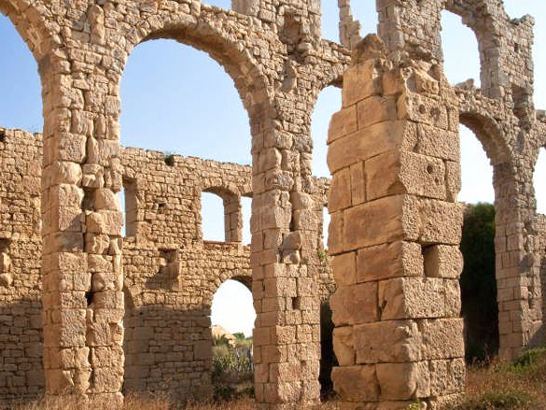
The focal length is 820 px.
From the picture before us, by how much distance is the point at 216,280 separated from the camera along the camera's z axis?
62.2ft

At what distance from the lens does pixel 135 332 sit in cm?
1761

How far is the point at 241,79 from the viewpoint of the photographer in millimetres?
14239

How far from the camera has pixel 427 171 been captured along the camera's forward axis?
7540mm

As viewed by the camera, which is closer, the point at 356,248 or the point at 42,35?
the point at 356,248

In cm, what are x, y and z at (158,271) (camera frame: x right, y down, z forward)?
(-251, 145, 1813)

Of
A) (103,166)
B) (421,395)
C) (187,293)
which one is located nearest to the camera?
(421,395)

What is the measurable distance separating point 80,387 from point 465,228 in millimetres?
14542

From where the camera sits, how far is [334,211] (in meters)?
7.91

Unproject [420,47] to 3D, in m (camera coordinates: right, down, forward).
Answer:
(3.04, -3.25, 16.85)

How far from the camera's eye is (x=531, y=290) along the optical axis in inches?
705

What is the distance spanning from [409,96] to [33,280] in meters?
10.8

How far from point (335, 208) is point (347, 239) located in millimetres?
351

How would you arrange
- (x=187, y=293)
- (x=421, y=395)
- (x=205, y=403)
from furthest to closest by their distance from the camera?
(x=187, y=293), (x=205, y=403), (x=421, y=395)

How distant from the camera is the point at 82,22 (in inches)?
475

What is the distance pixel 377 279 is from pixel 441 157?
1351 mm

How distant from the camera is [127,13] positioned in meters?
12.6

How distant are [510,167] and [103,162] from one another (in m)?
10.4

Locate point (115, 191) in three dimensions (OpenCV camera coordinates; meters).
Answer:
(-2.22, -0.18, 11.73)

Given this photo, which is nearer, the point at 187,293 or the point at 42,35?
the point at 42,35

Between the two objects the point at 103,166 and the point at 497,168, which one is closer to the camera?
the point at 103,166

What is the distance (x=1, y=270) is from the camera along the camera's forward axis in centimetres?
1579

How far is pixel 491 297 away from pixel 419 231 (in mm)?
14941
